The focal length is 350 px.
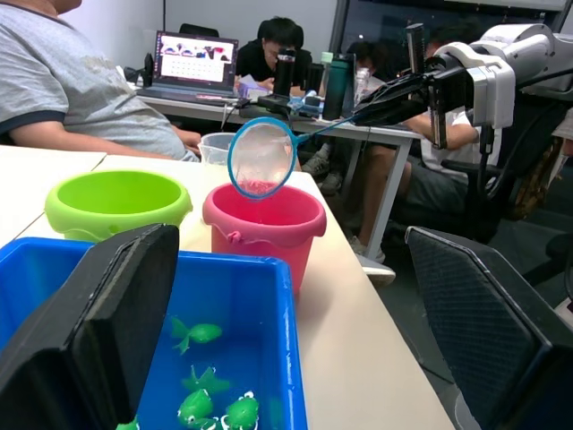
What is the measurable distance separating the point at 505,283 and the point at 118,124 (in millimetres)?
1042

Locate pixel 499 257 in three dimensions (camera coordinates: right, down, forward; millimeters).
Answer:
(43, 9, 72)

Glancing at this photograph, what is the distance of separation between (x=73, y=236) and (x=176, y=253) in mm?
221

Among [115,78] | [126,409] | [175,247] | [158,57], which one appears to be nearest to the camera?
[126,409]

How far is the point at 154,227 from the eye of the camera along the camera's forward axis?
8.5cm

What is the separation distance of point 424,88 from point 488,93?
54mm

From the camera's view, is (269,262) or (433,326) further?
(269,262)

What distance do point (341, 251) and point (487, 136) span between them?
0.695 ft

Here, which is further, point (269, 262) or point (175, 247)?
point (269, 262)

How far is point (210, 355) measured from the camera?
26.0 centimetres

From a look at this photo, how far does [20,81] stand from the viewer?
30.18 inches

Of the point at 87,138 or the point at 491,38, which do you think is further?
the point at 87,138

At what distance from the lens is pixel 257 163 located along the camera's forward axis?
345 mm

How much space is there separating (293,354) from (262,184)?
19.2cm

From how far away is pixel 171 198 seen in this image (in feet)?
1.187

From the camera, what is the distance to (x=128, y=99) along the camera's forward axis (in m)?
1.003

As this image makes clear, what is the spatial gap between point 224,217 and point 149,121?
846 mm

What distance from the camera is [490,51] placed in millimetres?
334

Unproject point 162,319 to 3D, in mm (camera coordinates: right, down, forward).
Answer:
(-30, 25, 83)

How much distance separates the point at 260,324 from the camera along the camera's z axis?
0.281 metres

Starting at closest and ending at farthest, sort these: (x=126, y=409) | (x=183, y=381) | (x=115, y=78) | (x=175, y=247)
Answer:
(x=126, y=409) → (x=175, y=247) → (x=183, y=381) → (x=115, y=78)

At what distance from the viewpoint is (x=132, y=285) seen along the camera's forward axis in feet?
0.211

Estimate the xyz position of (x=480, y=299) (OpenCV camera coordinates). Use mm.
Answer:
(37, 16, 67)
